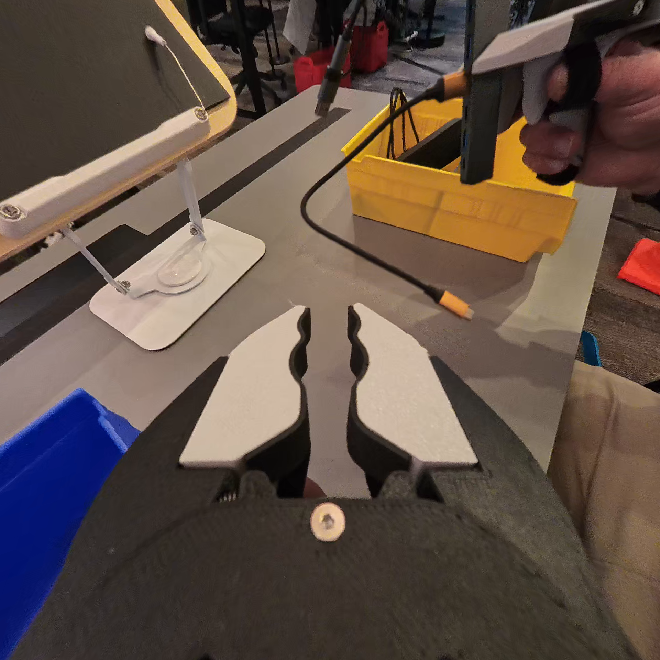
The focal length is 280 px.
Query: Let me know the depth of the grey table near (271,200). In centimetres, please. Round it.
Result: Roughly 50 cm.
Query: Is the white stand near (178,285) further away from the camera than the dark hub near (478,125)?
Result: Yes
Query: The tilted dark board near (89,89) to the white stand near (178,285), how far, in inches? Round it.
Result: About 8 in, straight-line.
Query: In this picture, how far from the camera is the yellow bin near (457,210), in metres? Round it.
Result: It's about 0.36 m away.
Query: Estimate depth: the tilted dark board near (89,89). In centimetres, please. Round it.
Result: It's about 25 cm away.
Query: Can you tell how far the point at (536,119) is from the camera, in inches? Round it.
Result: 8 in, roughly.
